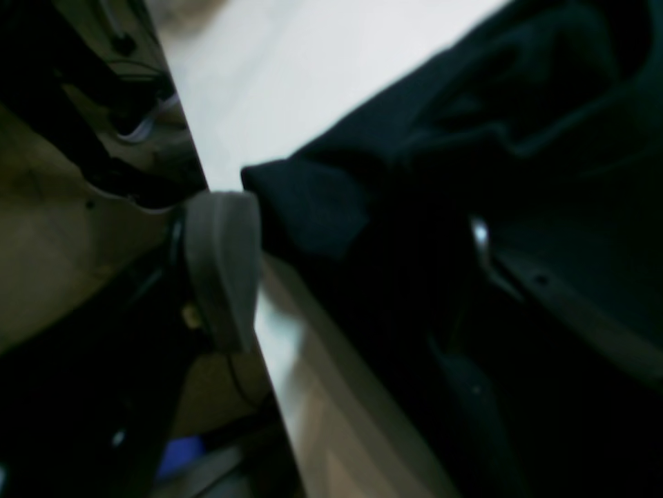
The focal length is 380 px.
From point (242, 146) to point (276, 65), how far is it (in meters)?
0.063

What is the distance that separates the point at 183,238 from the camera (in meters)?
0.083

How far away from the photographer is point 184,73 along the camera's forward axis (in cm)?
26.7

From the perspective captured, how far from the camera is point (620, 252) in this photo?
0.175 meters

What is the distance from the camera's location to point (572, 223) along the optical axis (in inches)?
7.15

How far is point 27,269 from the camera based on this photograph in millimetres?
1203

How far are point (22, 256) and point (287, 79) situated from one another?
53.74 inches

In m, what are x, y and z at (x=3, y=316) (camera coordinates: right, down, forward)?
(-1.012, 0.208, 1.176)

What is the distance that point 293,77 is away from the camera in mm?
250

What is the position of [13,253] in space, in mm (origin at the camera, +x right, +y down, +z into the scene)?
(-1020, 15, 1225)

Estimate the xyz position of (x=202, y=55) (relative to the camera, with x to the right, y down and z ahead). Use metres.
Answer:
(-0.091, -0.136, 0.268)

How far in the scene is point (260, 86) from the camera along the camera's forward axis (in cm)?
25.3

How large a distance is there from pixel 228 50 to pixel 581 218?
0.801 ft

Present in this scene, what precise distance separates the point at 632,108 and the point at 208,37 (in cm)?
26.2

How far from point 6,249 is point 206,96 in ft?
4.511

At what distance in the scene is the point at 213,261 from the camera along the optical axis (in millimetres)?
82

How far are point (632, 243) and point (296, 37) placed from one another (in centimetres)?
23.3

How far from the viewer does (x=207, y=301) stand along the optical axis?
0.086m
